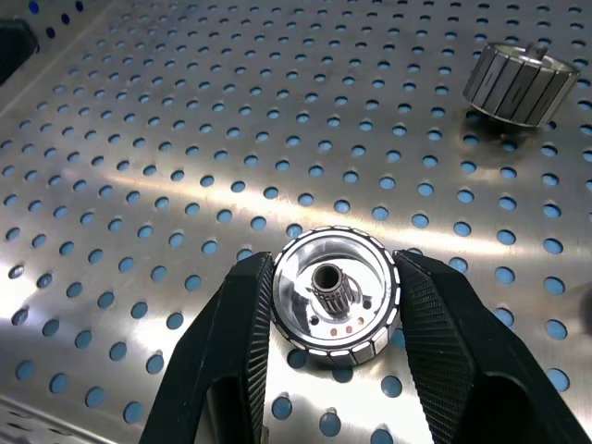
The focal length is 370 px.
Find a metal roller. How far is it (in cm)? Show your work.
Location: (519, 85)
Edges: (478, 62), (560, 102)
Span in pixels = sqrt((560 - 478)^2 + (102 - 62)^2) = 91 px
Physical span: about 4.2 cm
Depth = focal length * physical span / span in pixels = 370 * 4.2 / 91 = 17.1 cm
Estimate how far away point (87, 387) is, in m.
0.143
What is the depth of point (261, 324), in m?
0.076
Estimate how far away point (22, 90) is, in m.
0.242
